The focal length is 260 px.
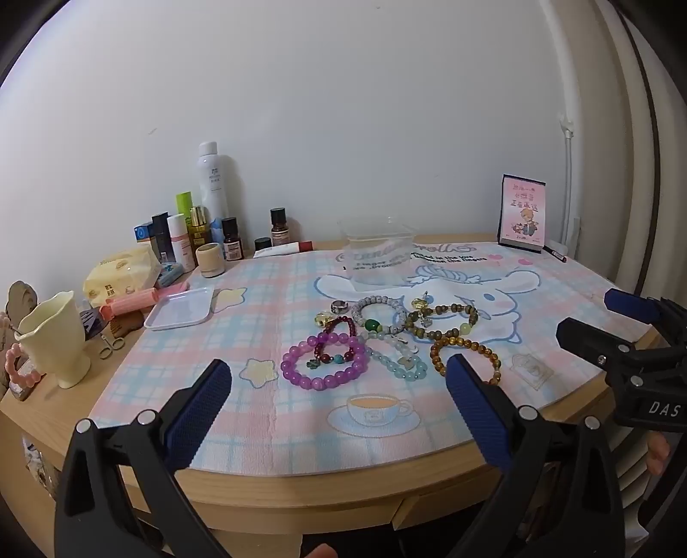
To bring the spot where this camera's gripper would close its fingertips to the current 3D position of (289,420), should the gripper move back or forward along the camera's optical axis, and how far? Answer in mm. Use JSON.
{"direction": "forward", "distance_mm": 37}

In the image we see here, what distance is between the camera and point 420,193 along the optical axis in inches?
21.69

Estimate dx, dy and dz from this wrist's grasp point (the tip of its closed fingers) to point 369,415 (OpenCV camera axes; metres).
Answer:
(0.021, 0.055, 0.039)

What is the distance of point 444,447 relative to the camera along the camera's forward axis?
13.9 centimetres

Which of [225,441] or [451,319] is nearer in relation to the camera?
[225,441]

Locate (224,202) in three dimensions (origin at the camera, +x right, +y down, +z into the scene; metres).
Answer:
(-0.227, -0.170, 0.467)

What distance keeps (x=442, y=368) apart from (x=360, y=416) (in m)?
0.080

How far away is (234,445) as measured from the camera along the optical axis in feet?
0.478

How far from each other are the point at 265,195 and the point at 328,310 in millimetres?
339

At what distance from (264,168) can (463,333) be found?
1.553 ft

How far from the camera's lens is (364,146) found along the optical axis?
49.7 cm

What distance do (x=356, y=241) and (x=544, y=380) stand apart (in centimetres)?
24.9

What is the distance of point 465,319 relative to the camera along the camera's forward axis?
258mm

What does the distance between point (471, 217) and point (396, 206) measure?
20.3cm

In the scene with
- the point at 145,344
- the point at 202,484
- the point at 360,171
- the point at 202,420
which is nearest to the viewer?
the point at 202,420

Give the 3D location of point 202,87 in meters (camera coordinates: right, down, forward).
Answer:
(-0.292, -0.425, 0.380)

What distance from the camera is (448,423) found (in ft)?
0.512

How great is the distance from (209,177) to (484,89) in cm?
67.7

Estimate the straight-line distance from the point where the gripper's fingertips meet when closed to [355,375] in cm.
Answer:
8.2

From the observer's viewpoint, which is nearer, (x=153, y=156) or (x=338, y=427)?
(x=338, y=427)

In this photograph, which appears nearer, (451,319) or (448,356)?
(448,356)

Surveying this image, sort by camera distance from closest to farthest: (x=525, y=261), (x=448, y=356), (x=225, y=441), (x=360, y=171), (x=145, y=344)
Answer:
1. (x=225, y=441)
2. (x=448, y=356)
3. (x=145, y=344)
4. (x=525, y=261)
5. (x=360, y=171)

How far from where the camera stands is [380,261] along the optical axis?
1.116 ft

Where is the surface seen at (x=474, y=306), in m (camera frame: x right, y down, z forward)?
(0.160, 0.022, 0.285)

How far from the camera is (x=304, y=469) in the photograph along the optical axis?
133 mm

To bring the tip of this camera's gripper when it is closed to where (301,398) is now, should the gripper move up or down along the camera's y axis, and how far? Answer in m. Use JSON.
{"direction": "down", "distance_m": 0.048}

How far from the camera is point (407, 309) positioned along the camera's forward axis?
296 mm
